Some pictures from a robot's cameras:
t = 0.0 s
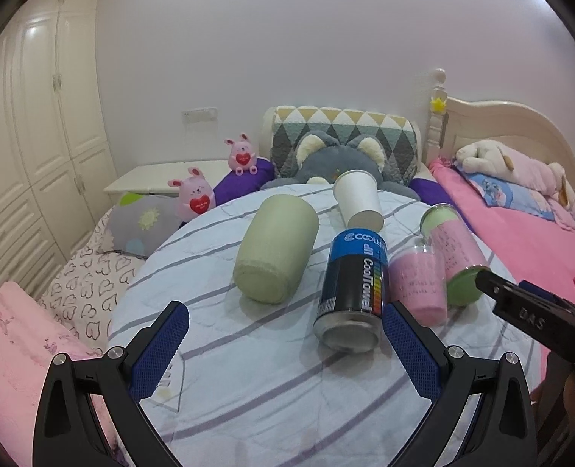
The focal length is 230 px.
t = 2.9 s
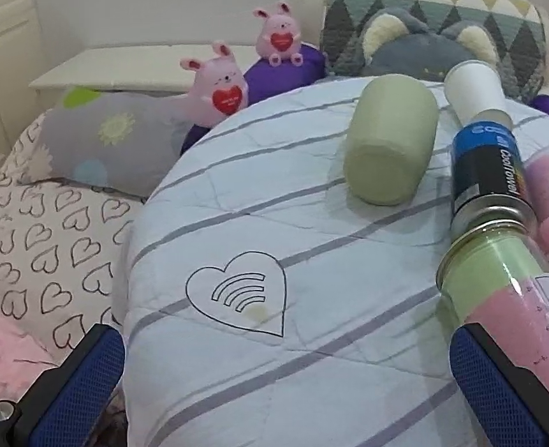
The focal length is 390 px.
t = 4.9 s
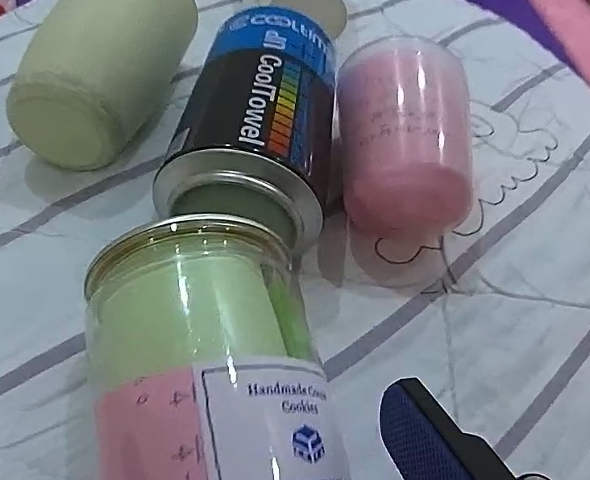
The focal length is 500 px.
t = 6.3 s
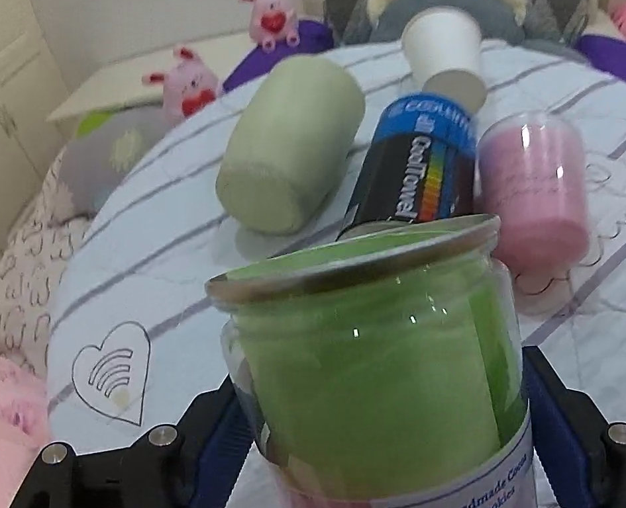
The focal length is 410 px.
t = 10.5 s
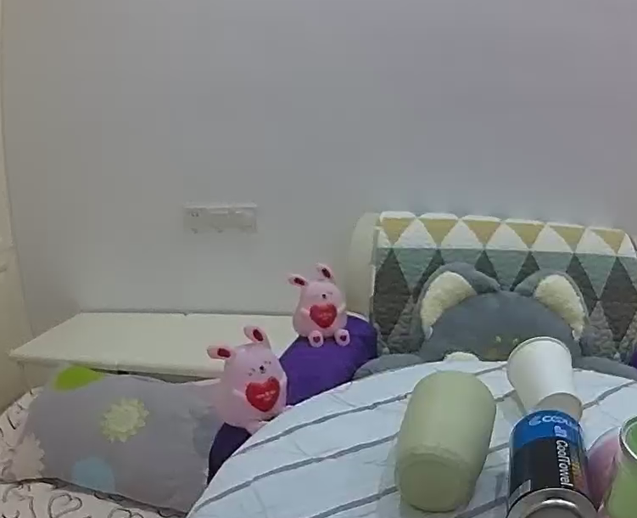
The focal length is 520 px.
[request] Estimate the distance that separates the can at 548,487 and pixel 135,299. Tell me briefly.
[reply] Estimated: 1632 millimeters.
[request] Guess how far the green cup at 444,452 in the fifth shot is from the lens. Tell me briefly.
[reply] Around 339 millimeters.
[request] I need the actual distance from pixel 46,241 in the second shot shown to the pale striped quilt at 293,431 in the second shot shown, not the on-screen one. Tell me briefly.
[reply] Best guess: 923 millimeters.
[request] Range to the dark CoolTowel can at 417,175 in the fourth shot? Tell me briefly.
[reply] Looks like 178 millimeters.
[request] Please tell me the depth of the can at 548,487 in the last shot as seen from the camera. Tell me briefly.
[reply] Roughly 285 millimeters.
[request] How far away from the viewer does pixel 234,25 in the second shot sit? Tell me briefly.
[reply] Around 1303 millimeters.
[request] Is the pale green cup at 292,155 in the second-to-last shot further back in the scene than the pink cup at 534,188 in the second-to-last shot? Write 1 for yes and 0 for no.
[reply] 1
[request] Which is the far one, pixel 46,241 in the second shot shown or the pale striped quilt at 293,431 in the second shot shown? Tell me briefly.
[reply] Pixel 46,241 in the second shot shown.
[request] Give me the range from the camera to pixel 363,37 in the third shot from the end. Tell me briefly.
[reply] Maybe 322 millimeters.
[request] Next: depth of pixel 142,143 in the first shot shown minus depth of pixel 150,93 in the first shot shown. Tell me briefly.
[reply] 231 millimeters behind.
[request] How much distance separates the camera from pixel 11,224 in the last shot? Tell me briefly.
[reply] 1820 millimeters, roughly.
